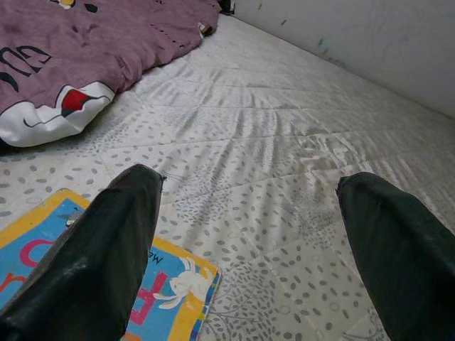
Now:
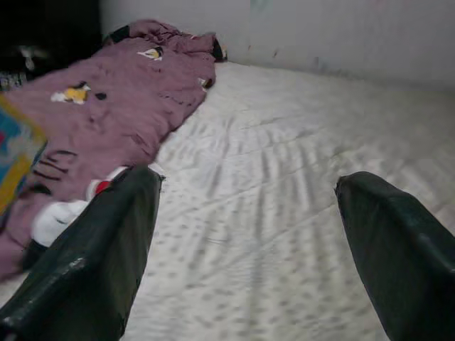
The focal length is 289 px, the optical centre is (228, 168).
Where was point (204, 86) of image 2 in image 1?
[202, 32]
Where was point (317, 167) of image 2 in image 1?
[289, 138]
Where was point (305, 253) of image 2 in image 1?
[253, 207]
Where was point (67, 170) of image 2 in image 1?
[39, 69]
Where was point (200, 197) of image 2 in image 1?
[170, 134]
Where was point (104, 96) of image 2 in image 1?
[94, 8]
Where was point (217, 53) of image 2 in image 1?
[225, 4]
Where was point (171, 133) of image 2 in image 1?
[156, 68]
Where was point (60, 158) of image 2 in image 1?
[32, 54]
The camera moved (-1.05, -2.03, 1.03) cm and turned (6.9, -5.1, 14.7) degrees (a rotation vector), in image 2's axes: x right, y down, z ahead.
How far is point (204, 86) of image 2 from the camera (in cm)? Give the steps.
In image 1: (202, 32)
Lens distortion: small
Without the rotation = (202, 32) rotated by (-6.9, 5.1, -14.7) degrees = (201, 80)
Shift in y = 80 - 86 = -6 px, too small to triangulate
Estimated depth ≈ 83.5 cm
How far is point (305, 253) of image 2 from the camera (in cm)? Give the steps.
In image 1: (253, 207)
Lens distortion: small
Without the rotation = (253, 207) rotated by (-6.9, 5.1, -14.7) degrees = (294, 232)
Shift in y = 232 - 253 = -21 px
Pixels from centre = 232 - 168 = 64 px
Depth = (focal length · move down - pixels from centre · move ahead) / shift = (289 · (-2.03) - 64 · 1.03) / (-21) = (-586.67 - 65.92) / (-21) = -652.59 / (-21) = 31.1 cm
